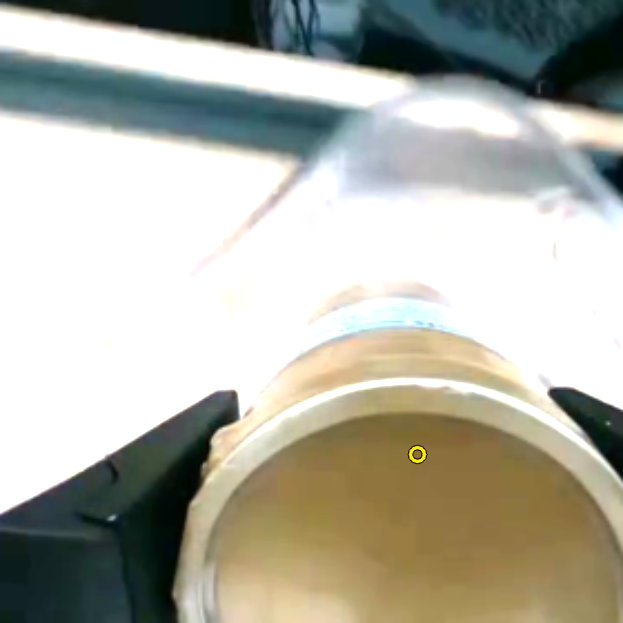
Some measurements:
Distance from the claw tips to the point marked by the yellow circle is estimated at 4 cm.
